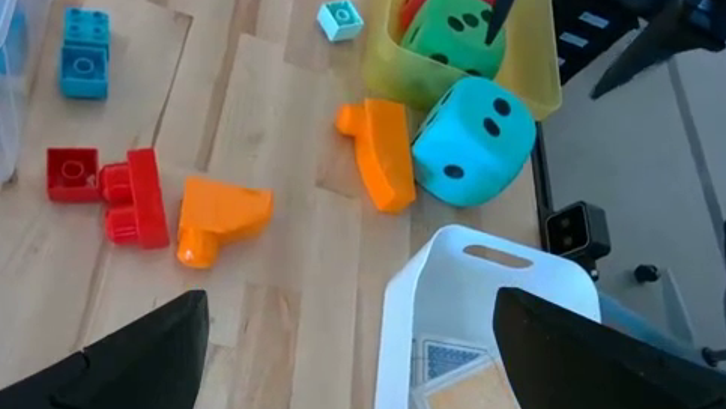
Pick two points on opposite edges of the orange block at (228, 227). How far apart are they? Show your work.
Real size ≈ 5.9 cm
Edges: (180, 220), (261, 232)
Apparent size = √((261 - 180)² + (232 - 220)²) = 82 px
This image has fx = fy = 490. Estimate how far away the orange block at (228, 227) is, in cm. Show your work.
Distance from the camera = focal length × real size / apparent size = 490 × 5.9 / 82 = 35.3 cm
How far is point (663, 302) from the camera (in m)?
1.671
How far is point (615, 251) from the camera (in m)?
1.722
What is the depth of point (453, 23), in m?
0.424
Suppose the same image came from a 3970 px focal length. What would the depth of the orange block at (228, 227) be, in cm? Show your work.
Distance from the camera = focal length × real size / apparent size = 3970 × 5.9 / 82 = 285.6 cm
